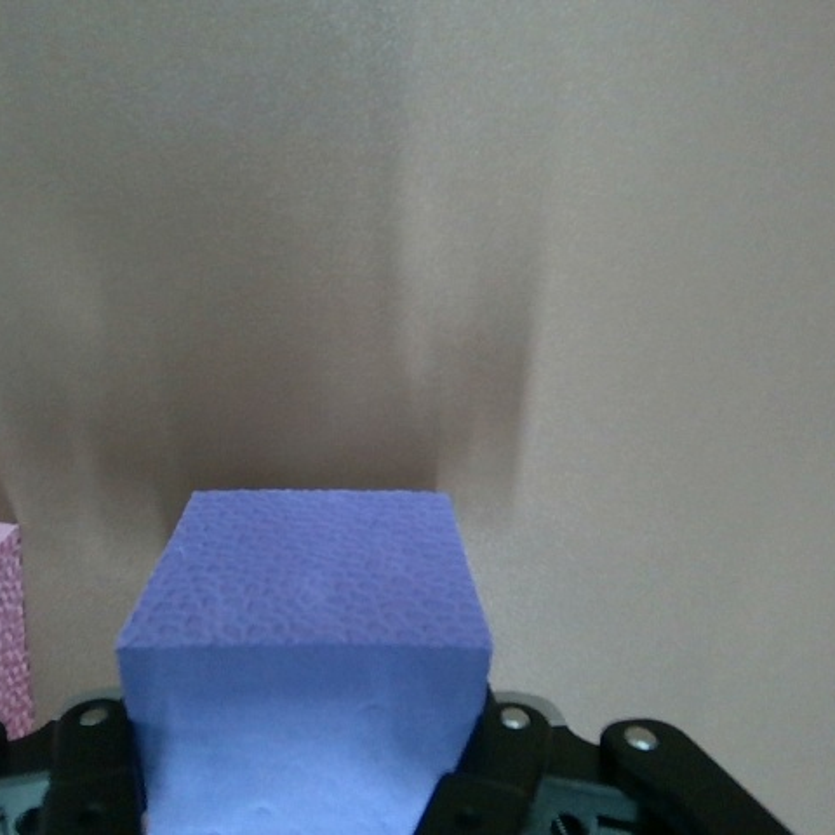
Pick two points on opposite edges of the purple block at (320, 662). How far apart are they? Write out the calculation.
Real size ≈ 5.8 cm
Opposite edges: (119, 662), (489, 662)
Size in pixels = 489 - 119 = 370 px
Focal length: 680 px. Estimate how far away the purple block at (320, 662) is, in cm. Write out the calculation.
Depth = focal length × real size / size in pixels = 680 × 5.8 / 370 = 10.7 cm
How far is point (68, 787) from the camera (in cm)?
8.9
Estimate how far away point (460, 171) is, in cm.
15.1
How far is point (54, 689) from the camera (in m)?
0.182
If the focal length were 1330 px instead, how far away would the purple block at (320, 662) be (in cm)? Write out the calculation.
Depth = focal length × real size / size in pixels = 1330 × 5.8 / 370 = 20.8 cm
